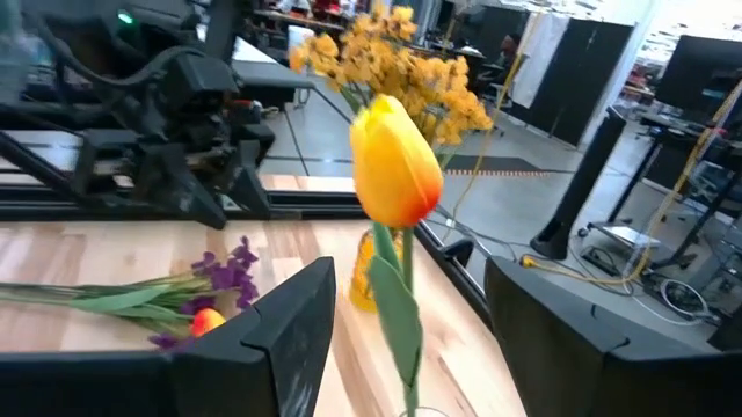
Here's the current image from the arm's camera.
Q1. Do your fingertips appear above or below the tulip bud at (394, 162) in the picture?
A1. Below.

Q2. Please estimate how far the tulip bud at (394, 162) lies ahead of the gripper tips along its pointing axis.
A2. 28 mm.

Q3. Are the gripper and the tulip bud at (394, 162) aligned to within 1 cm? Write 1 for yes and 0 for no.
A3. 0

